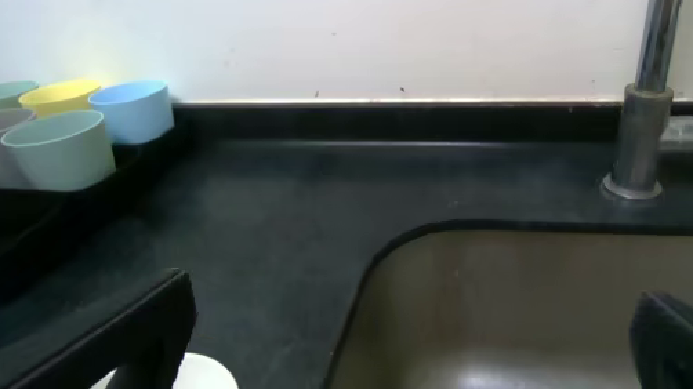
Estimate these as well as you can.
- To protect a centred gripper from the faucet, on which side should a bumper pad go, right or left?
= right
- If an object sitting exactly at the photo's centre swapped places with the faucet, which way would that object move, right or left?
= right
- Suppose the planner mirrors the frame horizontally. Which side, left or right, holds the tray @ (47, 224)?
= right
